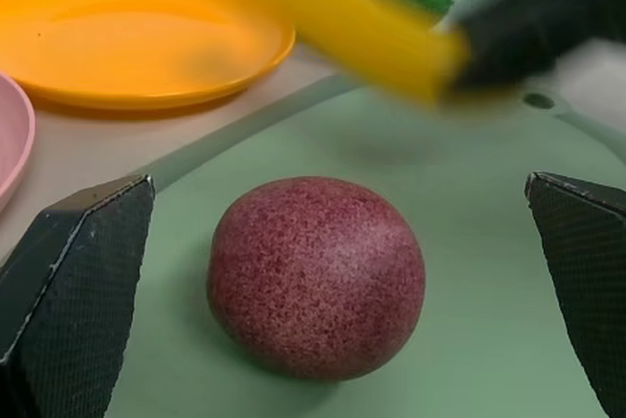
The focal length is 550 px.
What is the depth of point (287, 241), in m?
0.146
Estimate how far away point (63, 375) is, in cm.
6.5
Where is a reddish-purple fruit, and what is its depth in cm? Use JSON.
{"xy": [315, 276], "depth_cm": 14.2}
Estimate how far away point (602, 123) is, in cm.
32.3
